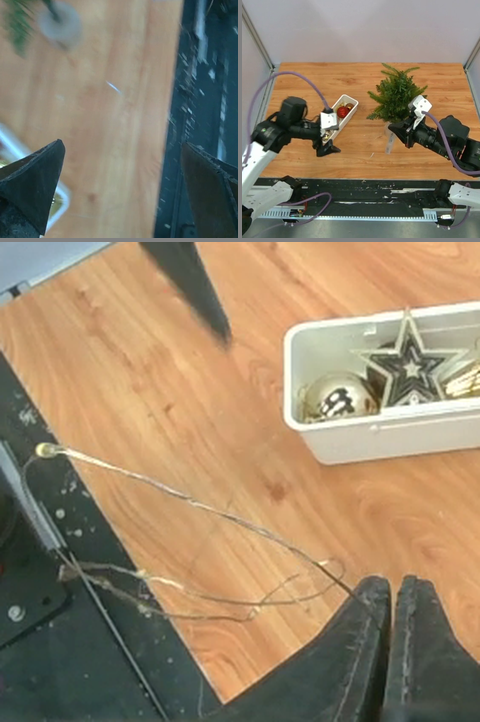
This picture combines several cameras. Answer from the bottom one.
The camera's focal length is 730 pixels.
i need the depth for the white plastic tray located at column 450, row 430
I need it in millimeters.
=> 512
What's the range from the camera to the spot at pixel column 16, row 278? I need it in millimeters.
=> 825
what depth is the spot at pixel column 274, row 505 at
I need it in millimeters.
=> 562
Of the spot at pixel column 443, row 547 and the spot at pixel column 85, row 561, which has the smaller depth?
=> spot at pixel column 443, row 547
